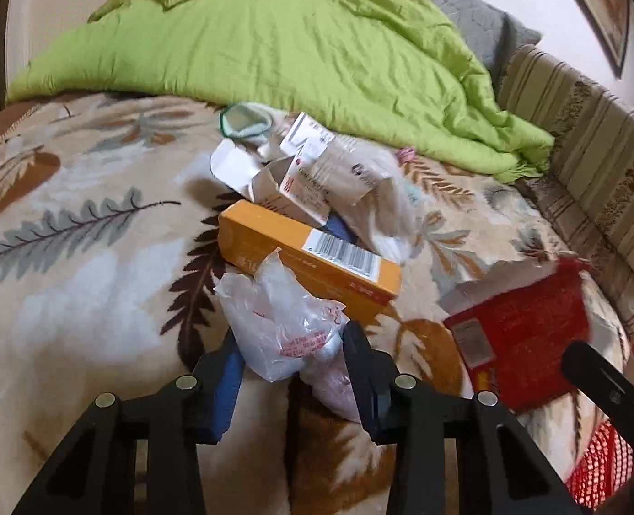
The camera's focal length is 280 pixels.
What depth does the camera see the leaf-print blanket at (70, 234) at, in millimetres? 143
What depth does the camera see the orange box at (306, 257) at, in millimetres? 145
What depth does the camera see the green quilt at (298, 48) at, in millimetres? 393
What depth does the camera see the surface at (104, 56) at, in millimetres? 256
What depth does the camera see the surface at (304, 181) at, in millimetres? 174
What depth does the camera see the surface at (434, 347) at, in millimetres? 181
